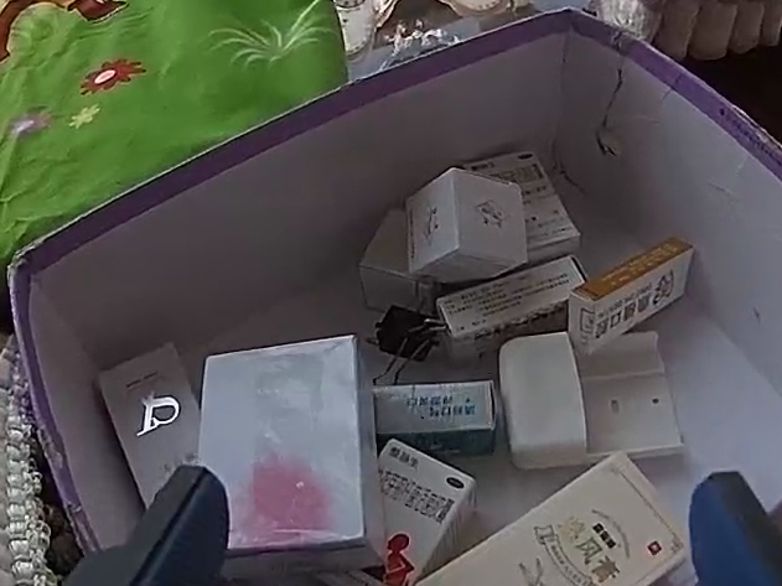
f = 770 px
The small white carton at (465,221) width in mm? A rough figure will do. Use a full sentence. Measured across, the small white carton at (465,221) comes to 57 millimetres.
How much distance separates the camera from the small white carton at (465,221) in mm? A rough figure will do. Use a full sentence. Seen from the camera, the small white carton at (465,221) lies at a depth of 349 millimetres.
